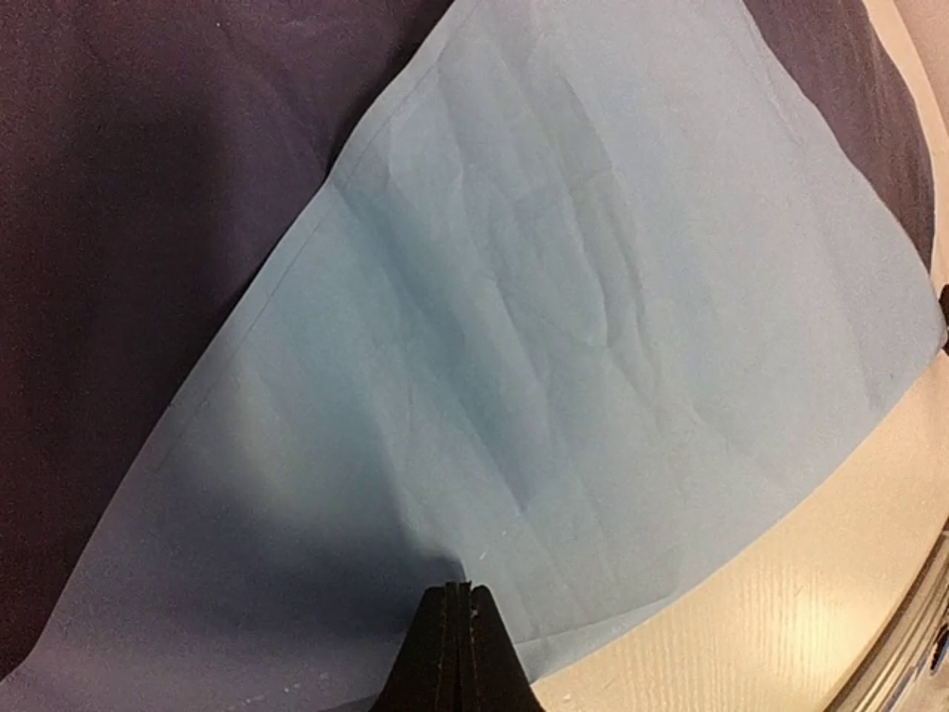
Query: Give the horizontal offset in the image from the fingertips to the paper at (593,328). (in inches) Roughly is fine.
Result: right by 1 in
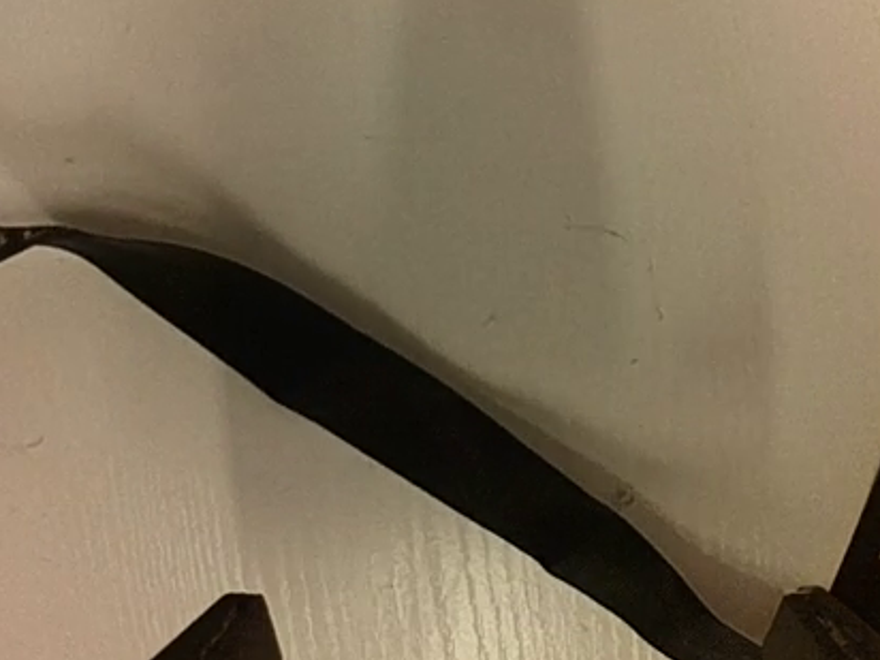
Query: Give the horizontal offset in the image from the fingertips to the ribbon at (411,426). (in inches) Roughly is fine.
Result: left by 1 in
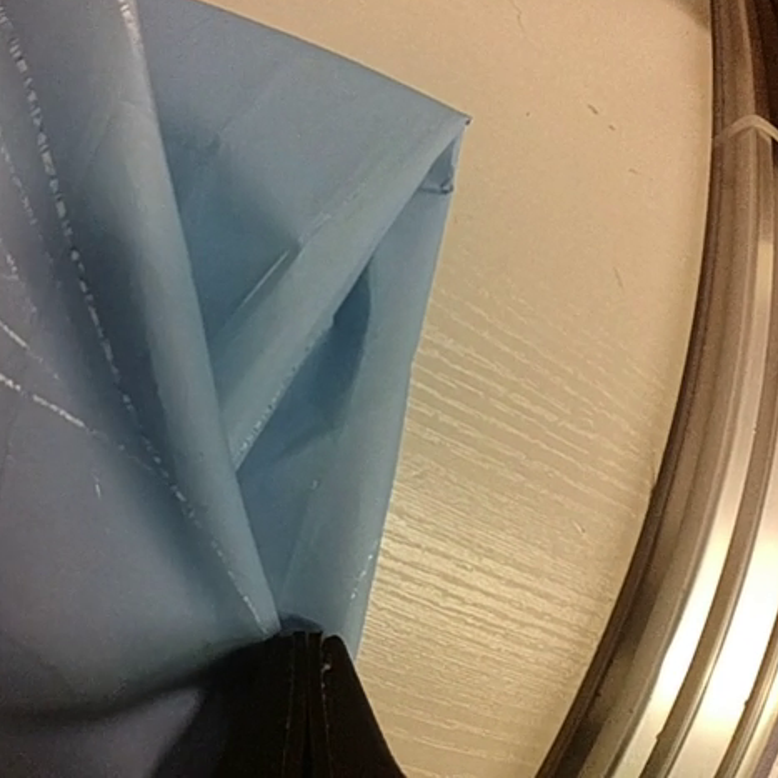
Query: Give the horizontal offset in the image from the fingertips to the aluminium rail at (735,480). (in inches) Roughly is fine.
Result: right by 4 in
